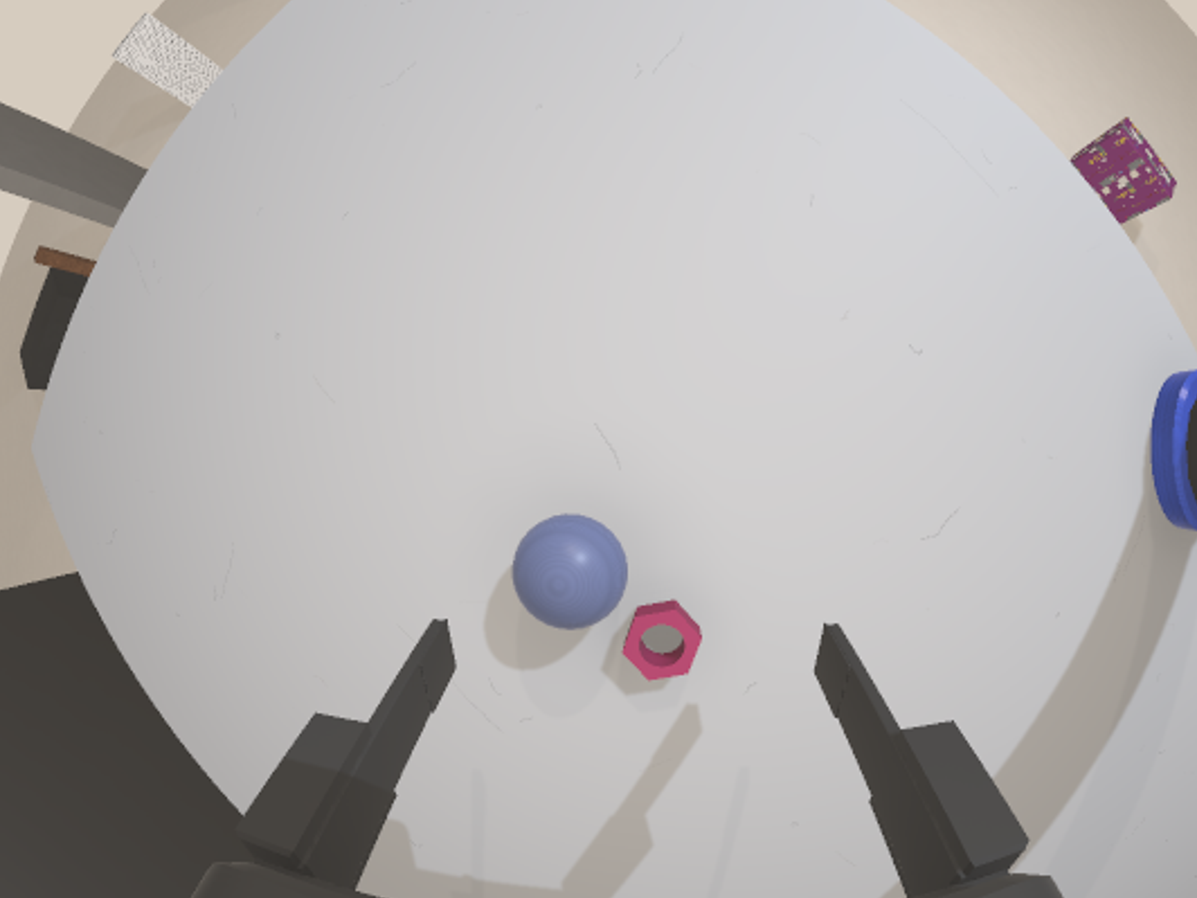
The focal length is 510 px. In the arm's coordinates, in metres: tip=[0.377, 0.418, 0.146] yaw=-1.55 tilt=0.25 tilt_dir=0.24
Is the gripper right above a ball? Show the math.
Ball: pixel (570, 572)
Where the gripper would land: (643, 600)
Error right in the image: about -0.021 m
Error up in the image: about 0.019 m
Image right, in the arm's axes = (cos(yaw), sin(yaw)) = (cos(-1.55), sin(-1.55)) = (0.021, -1.000)
Image up, in the arm's axes = (-sin(yaw), cos(yaw)) = (1.000, 0.021)
Move = error right * image right + error up * image up = -0.021 * (0.021, -1.000) + 0.019 * (1.000, 0.021) = (0.019, 0.021) m
Target = tip + move = (0.377, 0.418) + (0.019, 0.021) = (0.396, 0.439) m
Length of the move = sqrt(0.019^2 + 0.021^2) = 0.028 m
Lined up (within 0.02 m)? 0.028 >= 0.02, so no
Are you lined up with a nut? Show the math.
Nut: pixel (662, 660)
Where the gripper would land: (643, 600)
Error right in the image: about 0.008 m
Error up in the image: about -0.021 m
Image right, in the arm's axes = (cos(yaw), sin(yaw)) = (cos(-1.55), sin(-1.55)) = (0.021, -1.000)
Image up, in the arm's axes = (-sin(yaw), cos(yaw)) = (1.000, 0.021)
Move = error right * image right + error up * image up = 0.008 * (0.021, -1.000) + (-0.021) * (1.000, 0.021) = (-0.021, -0.008) m
Target = tip + move = (0.377, 0.418) + (-0.021, -0.008) = (0.356, 0.410) m
Length of the move = sqrt((-0.021)^2 + (-0.008)^2) = 0.022 m
Lined up (within 0.02 m)? 0.022 >= 0.02, so no
